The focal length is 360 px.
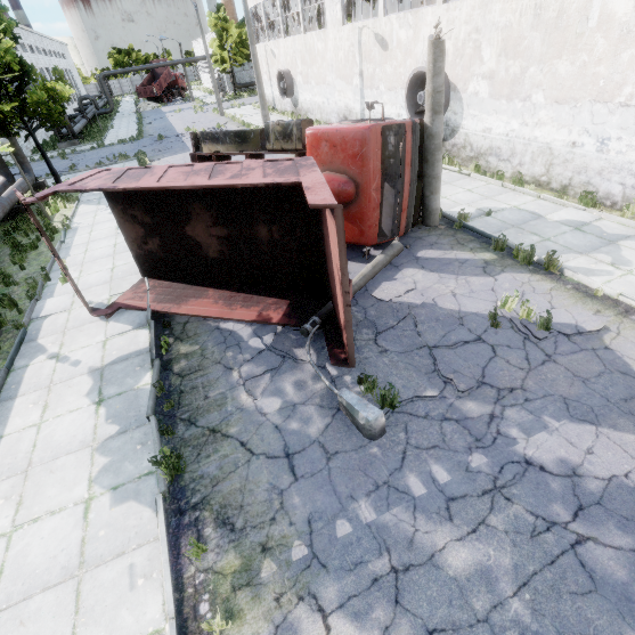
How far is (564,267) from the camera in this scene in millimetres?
8210

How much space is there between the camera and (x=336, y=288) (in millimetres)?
6348

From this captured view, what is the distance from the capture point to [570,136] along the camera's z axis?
1069 centimetres

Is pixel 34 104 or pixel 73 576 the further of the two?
pixel 34 104

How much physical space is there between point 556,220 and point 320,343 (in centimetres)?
787

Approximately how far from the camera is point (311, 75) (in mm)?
24465

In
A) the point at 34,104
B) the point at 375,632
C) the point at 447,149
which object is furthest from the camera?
the point at 34,104

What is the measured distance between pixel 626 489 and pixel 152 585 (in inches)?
230

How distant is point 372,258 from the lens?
9.83m

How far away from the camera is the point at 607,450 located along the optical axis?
505cm

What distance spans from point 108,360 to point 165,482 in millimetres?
3630

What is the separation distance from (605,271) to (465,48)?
9.83 metres

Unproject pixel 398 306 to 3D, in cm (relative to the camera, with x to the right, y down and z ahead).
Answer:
(174, -26, 793)

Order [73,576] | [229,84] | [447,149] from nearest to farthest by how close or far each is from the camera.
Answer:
[73,576]
[447,149]
[229,84]

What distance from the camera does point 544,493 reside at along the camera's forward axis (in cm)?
472

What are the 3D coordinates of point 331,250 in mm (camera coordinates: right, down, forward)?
(226, -1146, 6126)

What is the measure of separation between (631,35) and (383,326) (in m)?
9.27

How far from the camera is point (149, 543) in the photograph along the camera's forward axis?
4.75 meters

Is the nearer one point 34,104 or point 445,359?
point 445,359

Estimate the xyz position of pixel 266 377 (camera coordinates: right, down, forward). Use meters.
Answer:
(-0.96, 1.11, 6.79)

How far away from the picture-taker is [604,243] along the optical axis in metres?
9.05

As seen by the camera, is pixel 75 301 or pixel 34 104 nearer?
pixel 75 301

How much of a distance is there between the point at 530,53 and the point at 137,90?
5983cm
